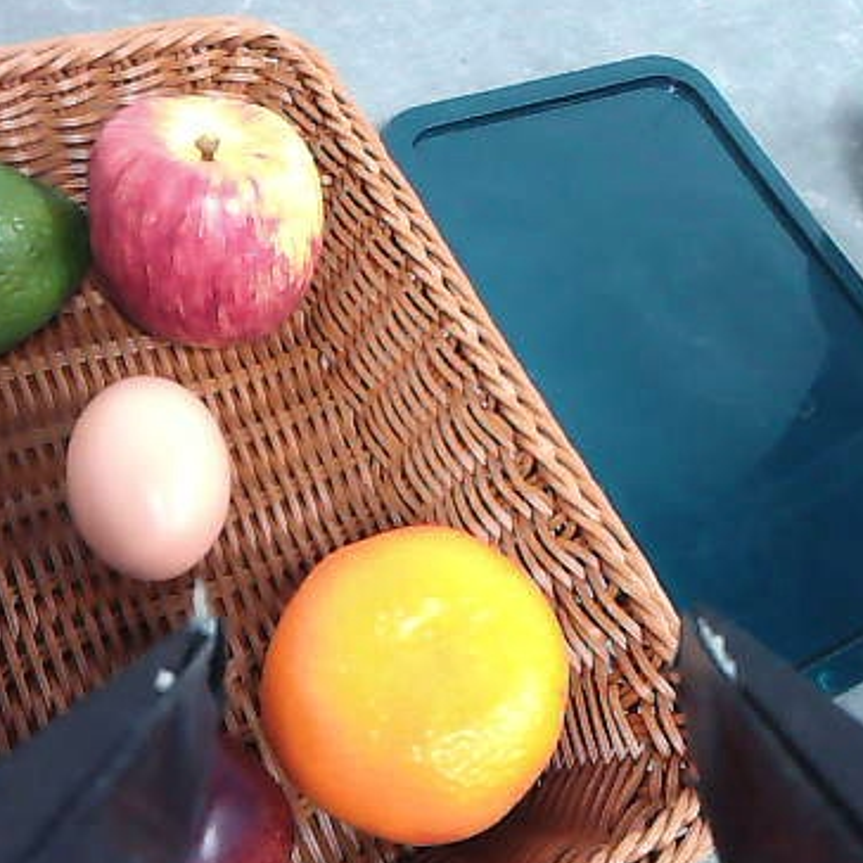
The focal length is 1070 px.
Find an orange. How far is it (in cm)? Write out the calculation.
Pixel: (418, 662)
Edge pixels: (332, 811), (502, 556)
Size in pixels = √((502 − 332)² + (811 − 556)²) = 306 px
Actual size ≈ 7.3 cm
Distance = focal length × actual size / size in pixels = 1070 × 7.3 / 306 = 25.5 cm
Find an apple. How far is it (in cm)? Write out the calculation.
Pixel: (207, 216)
Edge pixels: (206, 96), (206, 344)
Size in pixels = 344 − 96 = 248 px
Actual size ≈ 7.6 cm
Distance = focal length × actual size / size in pixels = 1070 × 7.6 / 248 = 32.8 cm
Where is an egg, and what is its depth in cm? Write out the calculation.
Pixel: (150, 465)
Edge pixels: (149, 378), (149, 579)
Size in pixels = 579 − 378 = 201 px
Actual size ≈ 5.6 cm
Distance = focal length × actual size / size in pixels = 1070 × 5.6 / 201 = 29.8 cm
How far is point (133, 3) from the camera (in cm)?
45.0
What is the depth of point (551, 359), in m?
0.394
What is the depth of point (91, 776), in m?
0.089
